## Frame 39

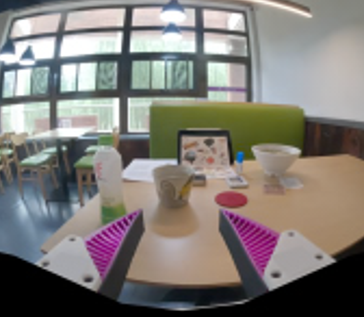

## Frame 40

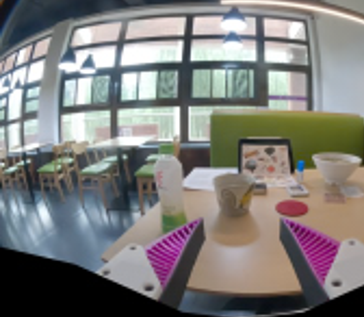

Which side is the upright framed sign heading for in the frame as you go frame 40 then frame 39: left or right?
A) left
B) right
A

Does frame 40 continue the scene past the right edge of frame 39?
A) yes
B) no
B

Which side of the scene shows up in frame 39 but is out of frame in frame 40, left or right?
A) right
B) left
A

